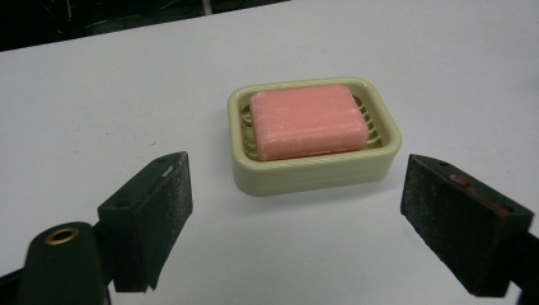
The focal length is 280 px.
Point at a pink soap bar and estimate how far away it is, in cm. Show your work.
Location: (308, 118)
Edges: (253, 127), (361, 116)
Size in pixels = √((361 − 253)² + (127 − 116)²) = 109 px
Actual size ≈ 7.4 cm
Distance from the camera = focal length × actual size / size in pixels = 280 × 7.4 / 109 = 19.0 cm
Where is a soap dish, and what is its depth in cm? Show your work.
Location: (265, 178)
Edges: (231, 143), (395, 125)
Size in pixels = √((395 − 231)² + (143 − 125)²) = 165 px
Actual size ≈ 11.8 cm
Distance from the camera = focal length × actual size / size in pixels = 280 × 11.8 / 165 = 20.0 cm
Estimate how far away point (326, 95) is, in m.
0.199
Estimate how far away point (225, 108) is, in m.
0.253
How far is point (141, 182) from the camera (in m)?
0.075
